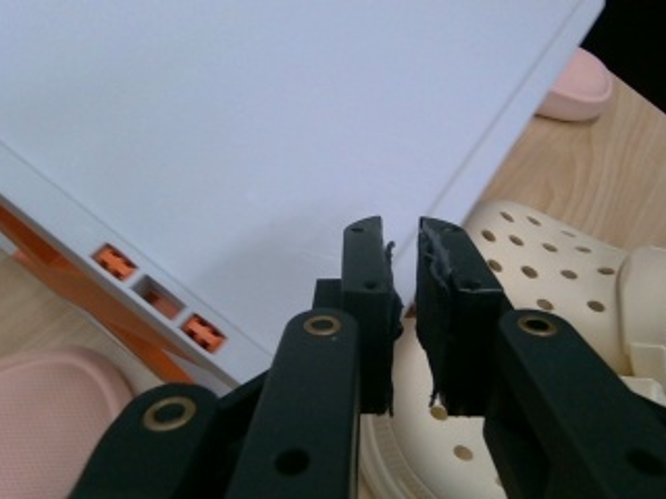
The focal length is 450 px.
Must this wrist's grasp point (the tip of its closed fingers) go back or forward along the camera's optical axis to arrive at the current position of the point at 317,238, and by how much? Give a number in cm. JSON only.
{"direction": "forward", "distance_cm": 2.6}

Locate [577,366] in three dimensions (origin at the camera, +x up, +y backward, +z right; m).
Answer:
(-0.016, -0.061, 0.034)

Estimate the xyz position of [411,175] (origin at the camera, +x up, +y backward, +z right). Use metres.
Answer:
(0.025, -0.155, 0.027)

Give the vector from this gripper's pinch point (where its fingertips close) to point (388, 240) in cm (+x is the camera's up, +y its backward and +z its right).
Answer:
(0.5, -3.2, 0.2)

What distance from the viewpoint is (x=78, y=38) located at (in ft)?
0.47

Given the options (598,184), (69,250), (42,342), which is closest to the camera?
(69,250)

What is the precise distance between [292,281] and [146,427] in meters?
0.07

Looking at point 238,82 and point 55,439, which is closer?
point 238,82

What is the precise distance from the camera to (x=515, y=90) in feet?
0.61

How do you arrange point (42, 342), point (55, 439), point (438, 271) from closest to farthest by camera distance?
point (438, 271) → point (55, 439) → point (42, 342)

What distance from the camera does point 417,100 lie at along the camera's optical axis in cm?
16.9

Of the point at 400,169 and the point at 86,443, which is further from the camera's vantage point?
the point at 86,443

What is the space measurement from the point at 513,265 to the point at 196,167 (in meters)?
0.20

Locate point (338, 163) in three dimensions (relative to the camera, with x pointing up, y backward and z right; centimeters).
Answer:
(2.8, -15.0, 0.2)

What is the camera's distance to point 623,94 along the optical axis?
462mm

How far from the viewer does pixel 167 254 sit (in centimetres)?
12.3

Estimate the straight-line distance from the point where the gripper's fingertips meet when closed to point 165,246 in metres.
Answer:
0.06

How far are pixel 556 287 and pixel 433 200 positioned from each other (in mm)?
141

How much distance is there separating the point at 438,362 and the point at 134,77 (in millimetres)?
125

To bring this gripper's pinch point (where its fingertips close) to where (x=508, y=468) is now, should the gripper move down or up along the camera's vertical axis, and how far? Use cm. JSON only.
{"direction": "down", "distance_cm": 3.2}

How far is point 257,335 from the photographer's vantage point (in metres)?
0.12

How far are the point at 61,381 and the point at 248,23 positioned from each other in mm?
187

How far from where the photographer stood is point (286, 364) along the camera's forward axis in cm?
6.5

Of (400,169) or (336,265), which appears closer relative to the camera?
(336,265)

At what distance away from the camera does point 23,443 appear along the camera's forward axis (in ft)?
0.69

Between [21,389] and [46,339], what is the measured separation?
0.04 m

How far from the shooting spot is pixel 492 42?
7.65 inches
